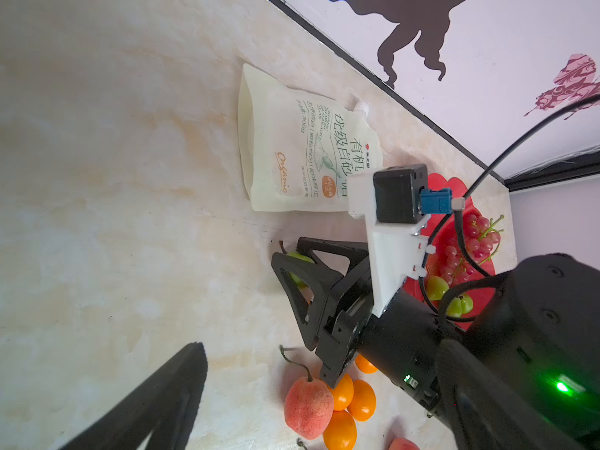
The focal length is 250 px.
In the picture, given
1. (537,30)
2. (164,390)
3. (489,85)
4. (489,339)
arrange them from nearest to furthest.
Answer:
(164,390) → (489,339) → (537,30) → (489,85)

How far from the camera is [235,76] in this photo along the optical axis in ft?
0.826

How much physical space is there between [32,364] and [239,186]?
167 millimetres

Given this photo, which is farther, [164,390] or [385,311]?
[385,311]

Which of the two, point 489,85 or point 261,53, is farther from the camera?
point 489,85

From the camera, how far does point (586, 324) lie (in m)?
0.095

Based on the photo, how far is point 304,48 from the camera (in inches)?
12.07

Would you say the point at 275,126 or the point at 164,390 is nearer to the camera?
the point at 164,390

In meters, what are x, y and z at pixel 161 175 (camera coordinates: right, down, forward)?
(-0.109, -0.037, 0.208)

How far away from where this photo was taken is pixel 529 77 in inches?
15.71

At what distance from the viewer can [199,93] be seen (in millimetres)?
231

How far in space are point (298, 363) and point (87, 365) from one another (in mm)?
159

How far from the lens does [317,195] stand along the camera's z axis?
0.279 m

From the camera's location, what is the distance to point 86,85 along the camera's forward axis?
0.619ft

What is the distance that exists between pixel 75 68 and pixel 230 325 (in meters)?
0.212

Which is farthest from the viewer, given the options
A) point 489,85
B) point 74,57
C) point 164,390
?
point 489,85

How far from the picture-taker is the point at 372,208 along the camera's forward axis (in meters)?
0.155

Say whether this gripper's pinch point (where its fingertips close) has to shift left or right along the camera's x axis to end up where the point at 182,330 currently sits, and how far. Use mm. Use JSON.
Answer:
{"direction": "left", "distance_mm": 95}

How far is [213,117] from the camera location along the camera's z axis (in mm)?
235

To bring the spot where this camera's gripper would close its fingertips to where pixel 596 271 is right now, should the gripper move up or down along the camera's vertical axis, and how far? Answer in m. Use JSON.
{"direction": "up", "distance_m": 0.025}

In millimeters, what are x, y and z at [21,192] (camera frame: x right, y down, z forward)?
(-168, -19, 166)

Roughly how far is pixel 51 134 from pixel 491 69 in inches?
22.39

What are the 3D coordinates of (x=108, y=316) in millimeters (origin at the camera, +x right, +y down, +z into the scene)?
(-127, 57, 181)

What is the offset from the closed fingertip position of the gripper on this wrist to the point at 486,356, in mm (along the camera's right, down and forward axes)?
(88, 15, 27)

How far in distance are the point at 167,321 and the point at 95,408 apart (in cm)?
5.6

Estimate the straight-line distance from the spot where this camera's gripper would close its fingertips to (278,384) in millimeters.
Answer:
169

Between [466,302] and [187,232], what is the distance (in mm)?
395
